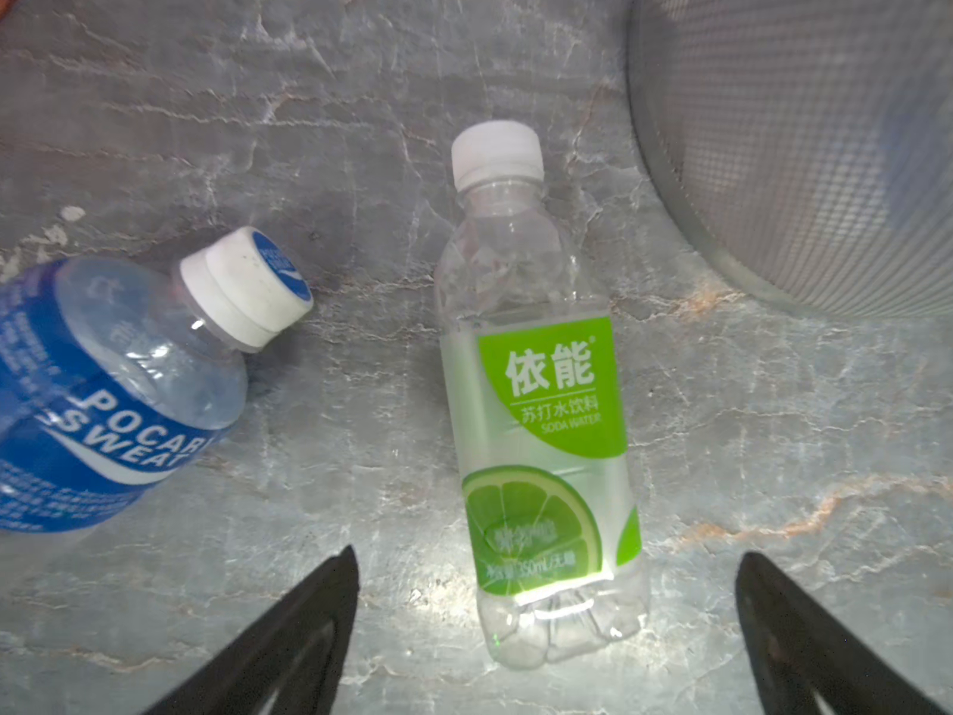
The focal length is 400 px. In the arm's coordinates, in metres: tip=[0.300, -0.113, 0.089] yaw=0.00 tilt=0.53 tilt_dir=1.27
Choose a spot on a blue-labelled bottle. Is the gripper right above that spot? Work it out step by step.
Blue-labelled bottle: at (102, 376)
Spot straight below the gripper: (521, 540)
Gap right in the image ~ -0.106 m
Gap up in the image ~ 0.045 m
Image right, in the arm's axes = (cos(yaw), sin(yaw)) = (cos(0.00), sin(0.00)) = (1.000, 0.000)
Image up, in the arm's axes = (-sin(yaw), cos(yaw)) = (0.000, 1.000)
Move = gap right * image right + gap up * image up = -0.106 * (1.000, 0.000) + 0.045 * (0.000, 1.000) = (-0.106, 0.045) m
New position = tip + move = (0.300, -0.113) + (-0.106, 0.045) = (0.194, -0.068) m
Length of the move = sqrt((-0.106)**2 + 0.045**2) = 0.115 m
Lined up (within 0.02 m)? 0.115 >= 0.02, so no
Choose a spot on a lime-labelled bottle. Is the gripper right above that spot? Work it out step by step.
Lime-labelled bottle: at (523, 304)
Spot straight below the gripper: (521, 540)
Gap right in the image ~ 0.001 m
Gap up in the image ~ 0.064 m
Image right, in the arm's axes = (cos(yaw), sin(yaw)) = (cos(0.00), sin(0.00)) = (1.000, 0.000)
Image up, in the arm's axes = (-sin(yaw), cos(yaw)) = (0.000, 1.000)
Move = gap right * image right + gap up * image up = 0.001 * (1.000, 0.000) + 0.064 * (0.000, 1.000) = (0.001, 0.064) m
New position = tip + move = (0.300, -0.113) + (0.001, 0.064) = (0.301, -0.049) m
Length of the move = sqrt(0.001**2 + 0.064**2) = 0.064 m
Lined up (within 0.02 m)? 0.064 >= 0.02, so no
